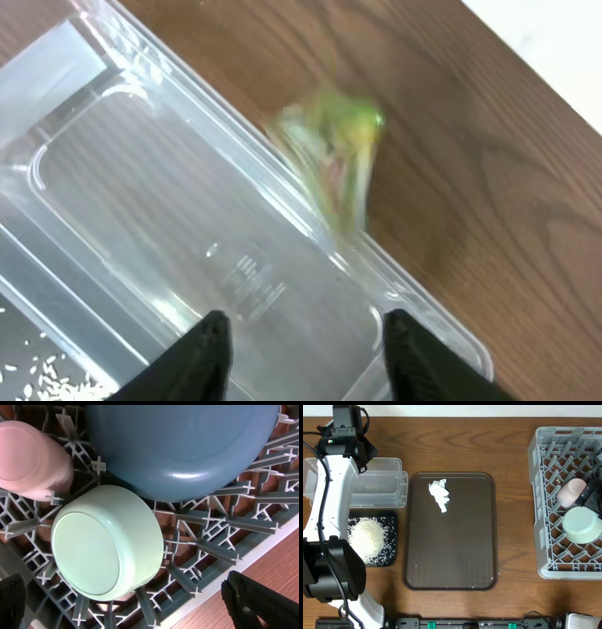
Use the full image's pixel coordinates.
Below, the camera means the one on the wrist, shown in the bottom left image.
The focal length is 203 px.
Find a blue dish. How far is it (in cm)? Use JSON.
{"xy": [185, 442], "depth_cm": 18.5}
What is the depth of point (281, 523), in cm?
27.9
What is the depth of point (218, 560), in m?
0.287
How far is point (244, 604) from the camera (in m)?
0.081
